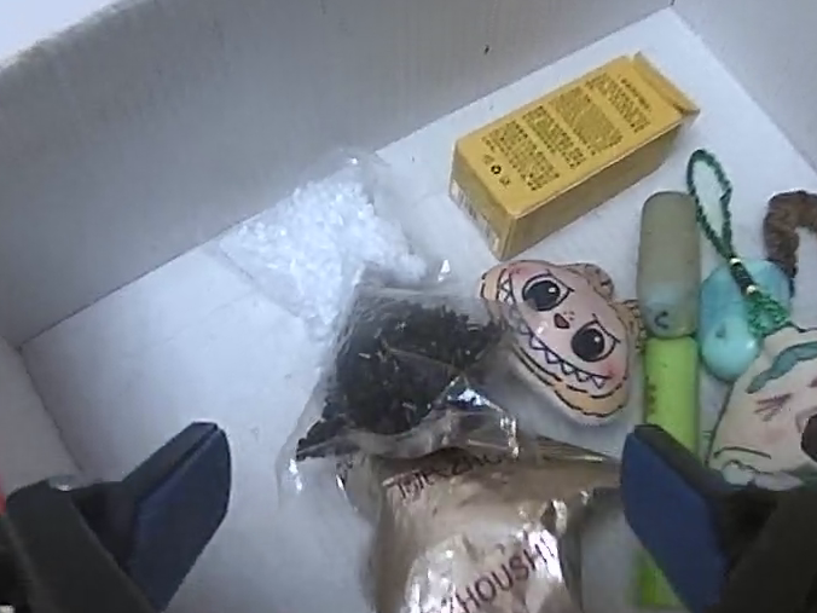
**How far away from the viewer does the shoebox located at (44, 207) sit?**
8.9 inches

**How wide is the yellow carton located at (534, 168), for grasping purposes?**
1.5 inches

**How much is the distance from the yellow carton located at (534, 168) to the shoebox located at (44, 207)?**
5.6 inches

